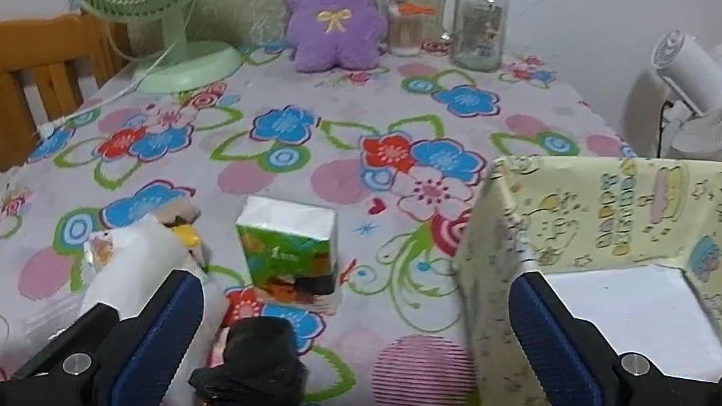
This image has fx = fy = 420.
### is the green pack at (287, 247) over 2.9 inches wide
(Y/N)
N.

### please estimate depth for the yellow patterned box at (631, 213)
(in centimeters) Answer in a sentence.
From the lens, the yellow patterned box at (631, 213) is about 22.3 centimeters away.

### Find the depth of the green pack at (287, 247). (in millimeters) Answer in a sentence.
The distance from the camera to the green pack at (287, 247) is 217 millimeters.

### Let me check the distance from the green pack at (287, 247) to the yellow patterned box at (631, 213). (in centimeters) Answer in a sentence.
In the real scene, the green pack at (287, 247) and the yellow patterned box at (631, 213) are separated by 21.2 centimeters, point to point.

